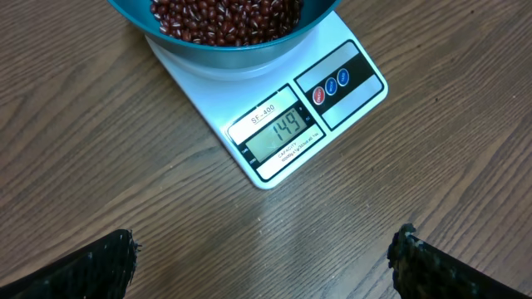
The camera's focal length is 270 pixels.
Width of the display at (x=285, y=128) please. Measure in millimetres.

21 mm

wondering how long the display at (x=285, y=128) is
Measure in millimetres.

52 mm

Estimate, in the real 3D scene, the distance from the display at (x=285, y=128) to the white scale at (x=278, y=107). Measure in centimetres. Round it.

2 cm

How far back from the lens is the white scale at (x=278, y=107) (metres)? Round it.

0.23 m

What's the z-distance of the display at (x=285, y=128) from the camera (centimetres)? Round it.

23 cm

